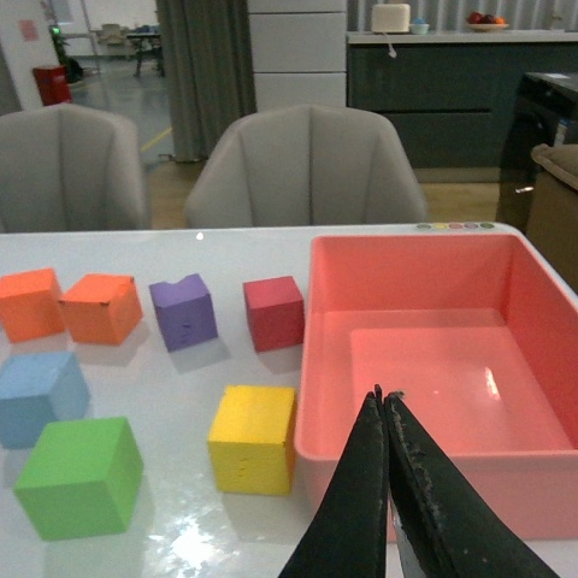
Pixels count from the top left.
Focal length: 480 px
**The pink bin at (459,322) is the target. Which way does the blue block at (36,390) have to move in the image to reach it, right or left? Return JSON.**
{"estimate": "right"}

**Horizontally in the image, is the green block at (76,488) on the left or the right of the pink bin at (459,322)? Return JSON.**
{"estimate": "left"}

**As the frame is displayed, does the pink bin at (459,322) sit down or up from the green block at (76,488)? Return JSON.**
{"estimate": "up"}

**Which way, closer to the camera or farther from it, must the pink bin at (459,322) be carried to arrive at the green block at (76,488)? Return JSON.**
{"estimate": "closer"}

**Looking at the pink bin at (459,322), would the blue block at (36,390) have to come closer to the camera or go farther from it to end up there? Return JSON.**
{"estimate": "farther"}

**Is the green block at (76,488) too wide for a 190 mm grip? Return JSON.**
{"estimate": false}

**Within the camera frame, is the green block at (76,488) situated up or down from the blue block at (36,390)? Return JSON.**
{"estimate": "down"}

